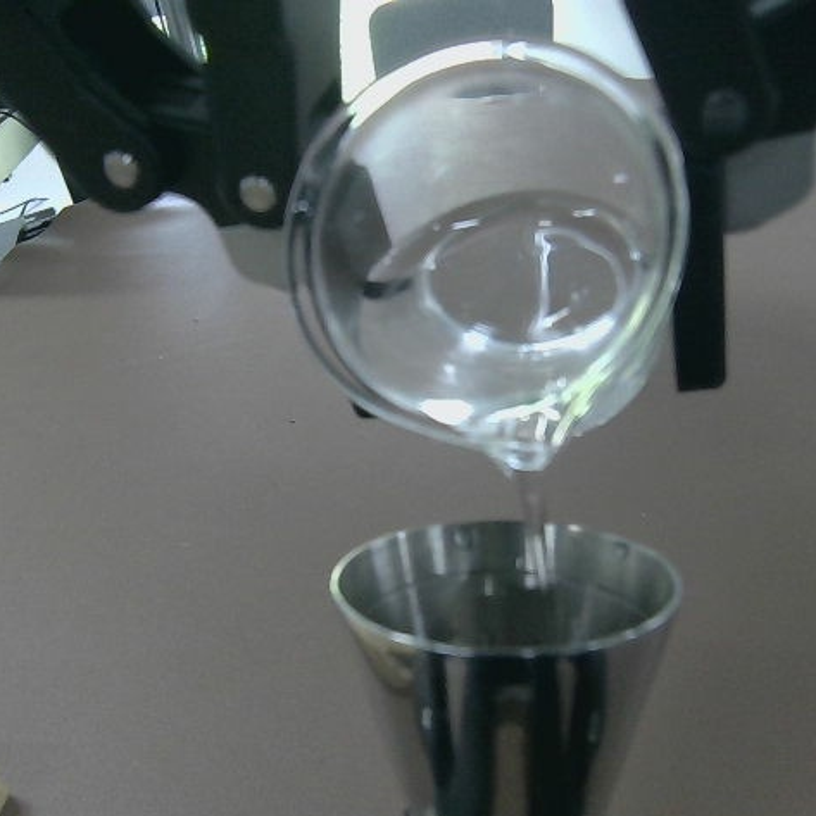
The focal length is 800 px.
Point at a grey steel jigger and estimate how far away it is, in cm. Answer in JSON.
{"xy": [514, 677], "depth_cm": 9.5}
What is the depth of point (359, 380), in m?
0.113
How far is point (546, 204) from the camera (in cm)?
10.7
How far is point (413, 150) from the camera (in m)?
0.104
